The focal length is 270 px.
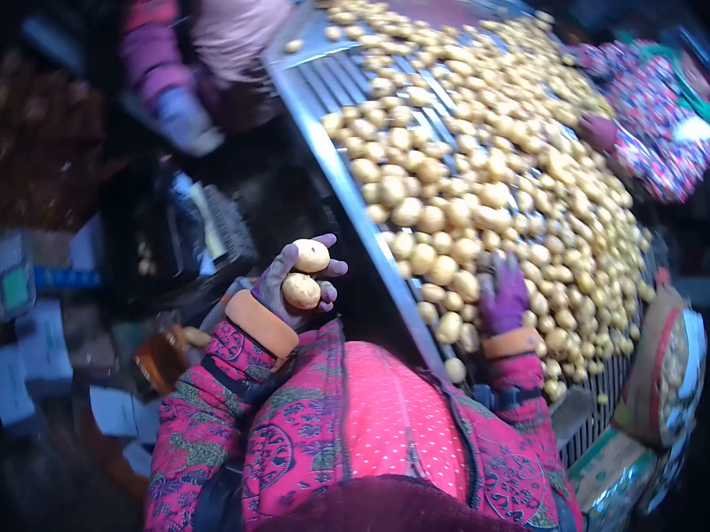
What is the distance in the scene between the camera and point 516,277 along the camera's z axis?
1.400ft

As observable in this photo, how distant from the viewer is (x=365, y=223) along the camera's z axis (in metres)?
0.436

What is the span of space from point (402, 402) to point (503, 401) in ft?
0.732

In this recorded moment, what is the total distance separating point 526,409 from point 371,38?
32.56 inches

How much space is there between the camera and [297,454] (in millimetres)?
170

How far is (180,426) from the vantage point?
0.220 m

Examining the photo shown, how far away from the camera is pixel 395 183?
1.430 ft

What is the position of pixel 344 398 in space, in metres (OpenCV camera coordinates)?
(-0.011, 0.132, 0.251)

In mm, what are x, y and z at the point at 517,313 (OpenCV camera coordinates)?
(279, 80, 405)

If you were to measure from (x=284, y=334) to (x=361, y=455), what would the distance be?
7.85 inches

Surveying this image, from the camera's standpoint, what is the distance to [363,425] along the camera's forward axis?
221 millimetres

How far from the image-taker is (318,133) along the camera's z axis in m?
0.441

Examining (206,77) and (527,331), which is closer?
(527,331)

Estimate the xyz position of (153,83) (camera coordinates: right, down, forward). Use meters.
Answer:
(-0.330, -0.302, 0.277)

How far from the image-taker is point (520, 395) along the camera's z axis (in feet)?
1.115

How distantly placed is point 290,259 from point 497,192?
407 mm

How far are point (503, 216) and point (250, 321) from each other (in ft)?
1.527

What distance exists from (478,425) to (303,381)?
0.196 metres

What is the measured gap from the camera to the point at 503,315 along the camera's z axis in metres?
0.399
